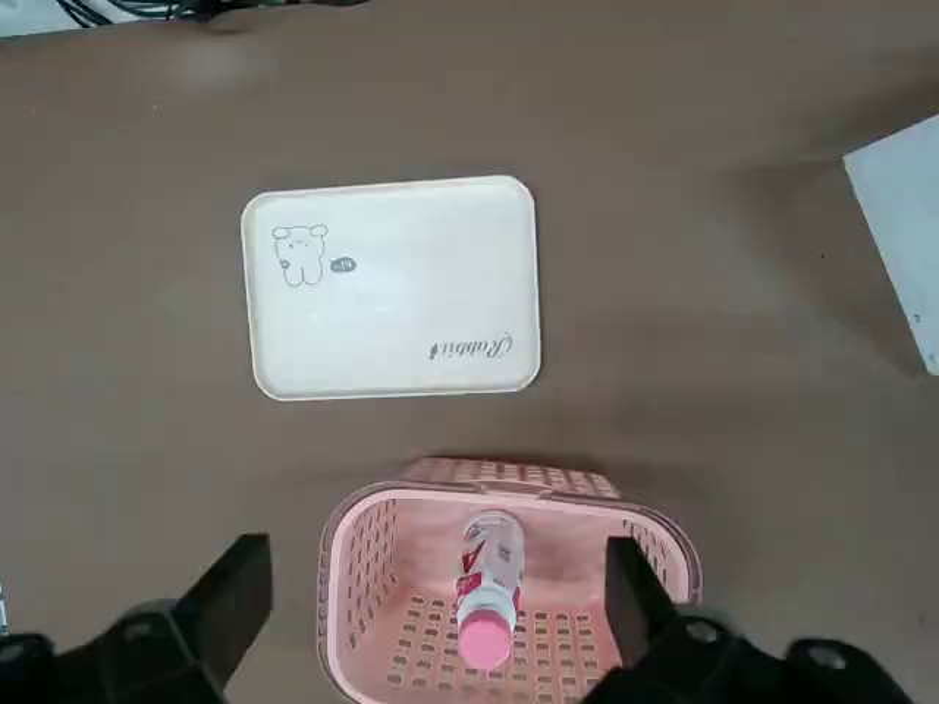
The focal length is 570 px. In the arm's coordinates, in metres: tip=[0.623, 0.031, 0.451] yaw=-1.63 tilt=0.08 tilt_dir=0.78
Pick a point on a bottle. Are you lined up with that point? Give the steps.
Bottle: at (493, 539)
Spot straight below the gripper: (497, 377)
Offset right in the picture ≈ -0.002 m
Offset up in the picture ≈ -0.145 m
Picture right, in the arm's axes = (cos(yaw), sin(yaw)) = (cos(-1.63), sin(-1.63)) = (-0.059, -0.998)
Picture up, in the arm's axes = (-sin(yaw), cos(yaw)) = (0.998, -0.059)
Move = offset right × picture right + offset up × picture up = -0.002 × (-0.059, -0.998) + (-0.145) × (0.998, -0.059) = (-0.145, 0.011) m
Goal = tip + move = (0.623, 0.031) + (-0.145, 0.011) = (0.478, 0.042) m
Length of the move = √((-0.145)² + 0.011²) = 0.145 m
Lined up (within 0.02 m)? 0.145 ≥ 0.02, so no
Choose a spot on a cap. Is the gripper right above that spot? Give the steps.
Cap: at (484, 641)
Spot straight below the gripper: (497, 377)
Offset right in the picture ≈ -0.004 m
Offset up in the picture ≈ -0.177 m
Picture right, in the arm's axes = (cos(yaw), sin(yaw)) = (cos(-1.63), sin(-1.63)) = (-0.059, -0.998)
Picture up, in the arm's axes = (-sin(yaw), cos(yaw)) = (0.998, -0.059)
Move = offset right × picture right + offset up × picture up = -0.004 × (-0.059, -0.998) + (-0.177) × (0.998, -0.059) = (-0.176, 0.014) m
Goal = tip + move = (0.623, 0.031) + (-0.176, 0.014) = (0.447, 0.045) m
Length of the move = √((-0.176)² + 0.014²) = 0.177 m
Lined up (within 0.02 m)? 0.177 ≥ 0.02, so no
